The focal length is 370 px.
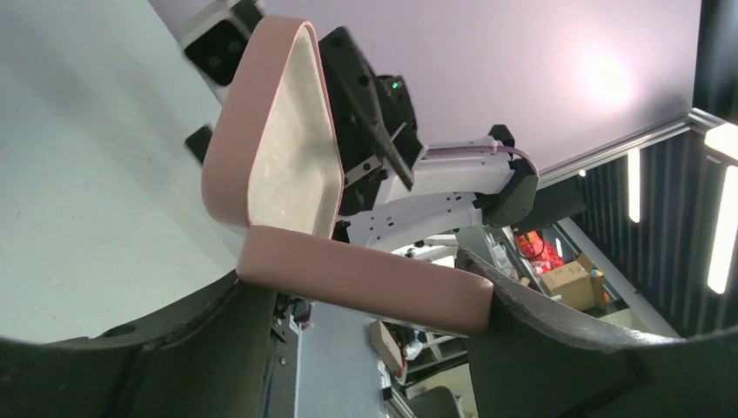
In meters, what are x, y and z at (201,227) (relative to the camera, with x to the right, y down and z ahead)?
(-0.221, 0.022, 0.486)

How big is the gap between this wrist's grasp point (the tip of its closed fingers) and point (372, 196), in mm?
258

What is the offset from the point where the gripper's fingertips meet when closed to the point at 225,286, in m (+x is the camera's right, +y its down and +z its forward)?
(-0.038, 0.003, -0.049)

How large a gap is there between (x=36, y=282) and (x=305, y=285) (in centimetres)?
28.6

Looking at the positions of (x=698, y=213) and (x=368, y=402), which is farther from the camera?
(x=698, y=213)

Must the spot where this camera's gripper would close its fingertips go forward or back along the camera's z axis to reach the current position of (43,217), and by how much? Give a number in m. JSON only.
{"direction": "forward", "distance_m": 0.142}

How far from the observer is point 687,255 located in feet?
9.279

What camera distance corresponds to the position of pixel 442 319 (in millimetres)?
94

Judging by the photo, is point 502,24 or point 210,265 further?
point 502,24

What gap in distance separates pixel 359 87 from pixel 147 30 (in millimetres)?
489

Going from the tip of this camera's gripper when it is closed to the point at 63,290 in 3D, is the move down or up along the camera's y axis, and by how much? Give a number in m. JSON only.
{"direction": "down", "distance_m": 0.044}

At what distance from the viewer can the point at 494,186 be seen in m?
0.475

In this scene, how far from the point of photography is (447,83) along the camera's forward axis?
771 mm

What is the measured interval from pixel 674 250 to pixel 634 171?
701 millimetres

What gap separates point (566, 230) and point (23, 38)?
14.782 feet

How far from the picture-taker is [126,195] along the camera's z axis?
0.384 metres

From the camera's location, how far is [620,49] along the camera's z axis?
0.763 metres

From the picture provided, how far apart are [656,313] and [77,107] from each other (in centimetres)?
446.0

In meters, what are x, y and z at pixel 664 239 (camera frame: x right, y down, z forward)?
(2.401, 0.233, 3.027)

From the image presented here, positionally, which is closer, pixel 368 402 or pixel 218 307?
pixel 218 307

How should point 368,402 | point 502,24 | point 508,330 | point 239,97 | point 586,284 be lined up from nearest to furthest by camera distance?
point 508,330 → point 239,97 → point 502,24 → point 368,402 → point 586,284

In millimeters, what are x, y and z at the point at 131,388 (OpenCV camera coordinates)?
(-35, 26, 54)

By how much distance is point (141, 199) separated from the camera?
1.318ft

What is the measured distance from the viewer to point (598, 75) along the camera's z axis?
2.596 feet

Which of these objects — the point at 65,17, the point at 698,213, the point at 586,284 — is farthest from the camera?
the point at 586,284

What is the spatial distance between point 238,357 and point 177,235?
1.288 feet

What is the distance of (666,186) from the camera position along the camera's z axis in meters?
2.775
